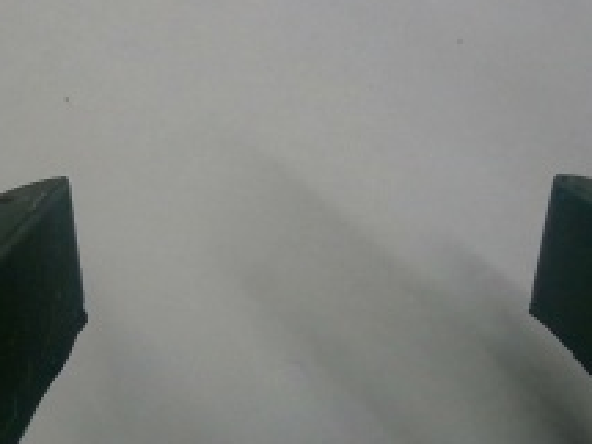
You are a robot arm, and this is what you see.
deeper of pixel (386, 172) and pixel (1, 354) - Pixel (386, 172)
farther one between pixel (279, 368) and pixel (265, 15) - Pixel (265, 15)
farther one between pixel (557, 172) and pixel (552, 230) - Pixel (557, 172)
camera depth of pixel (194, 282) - 5.5 in
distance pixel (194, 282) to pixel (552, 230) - 3.1 in
